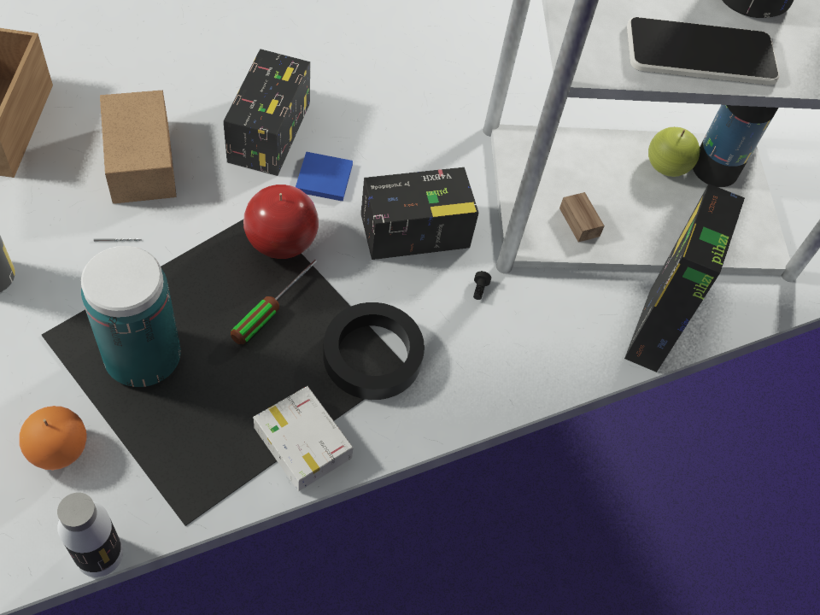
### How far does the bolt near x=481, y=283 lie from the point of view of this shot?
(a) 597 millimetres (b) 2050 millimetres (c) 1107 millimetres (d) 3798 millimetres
c

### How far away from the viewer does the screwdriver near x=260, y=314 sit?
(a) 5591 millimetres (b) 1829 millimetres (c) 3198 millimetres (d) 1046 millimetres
d

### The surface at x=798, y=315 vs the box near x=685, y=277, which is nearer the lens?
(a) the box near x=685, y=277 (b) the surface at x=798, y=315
a

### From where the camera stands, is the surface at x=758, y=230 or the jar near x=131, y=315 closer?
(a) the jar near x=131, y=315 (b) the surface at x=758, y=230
a

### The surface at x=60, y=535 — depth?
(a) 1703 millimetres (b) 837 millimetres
b

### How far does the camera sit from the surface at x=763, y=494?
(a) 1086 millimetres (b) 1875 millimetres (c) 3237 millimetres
b

